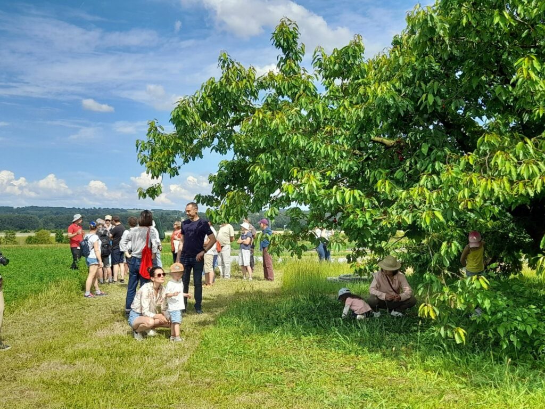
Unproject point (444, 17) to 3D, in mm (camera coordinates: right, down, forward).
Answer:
(2254, -2449, 6156)

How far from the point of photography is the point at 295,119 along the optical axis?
21.5 ft

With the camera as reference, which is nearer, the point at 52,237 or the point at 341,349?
the point at 341,349

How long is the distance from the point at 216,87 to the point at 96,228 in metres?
6.12

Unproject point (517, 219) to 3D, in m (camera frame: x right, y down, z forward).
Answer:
(3.92, 0.24, 7.53)

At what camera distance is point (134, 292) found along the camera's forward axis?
8.41 m

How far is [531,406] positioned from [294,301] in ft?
17.4

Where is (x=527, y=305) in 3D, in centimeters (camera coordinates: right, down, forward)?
(323, 128, 596)

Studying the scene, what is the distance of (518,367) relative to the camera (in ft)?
17.0

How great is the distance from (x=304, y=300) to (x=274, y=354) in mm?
3217

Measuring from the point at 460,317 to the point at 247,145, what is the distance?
14.2 feet

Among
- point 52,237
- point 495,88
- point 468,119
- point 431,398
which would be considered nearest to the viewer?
point 431,398

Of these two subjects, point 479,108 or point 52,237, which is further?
point 52,237

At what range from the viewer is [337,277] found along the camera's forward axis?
12.9m

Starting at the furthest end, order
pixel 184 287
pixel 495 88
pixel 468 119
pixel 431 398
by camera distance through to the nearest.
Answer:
pixel 184 287 → pixel 468 119 → pixel 495 88 → pixel 431 398

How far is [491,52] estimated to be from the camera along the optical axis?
601 cm

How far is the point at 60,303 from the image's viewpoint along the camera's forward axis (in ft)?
32.5

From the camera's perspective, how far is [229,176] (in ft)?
27.7

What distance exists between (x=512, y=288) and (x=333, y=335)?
9.01 feet

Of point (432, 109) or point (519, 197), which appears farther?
point (432, 109)

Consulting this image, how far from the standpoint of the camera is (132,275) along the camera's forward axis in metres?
8.29

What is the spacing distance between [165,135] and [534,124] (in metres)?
6.00

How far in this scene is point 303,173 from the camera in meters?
6.03
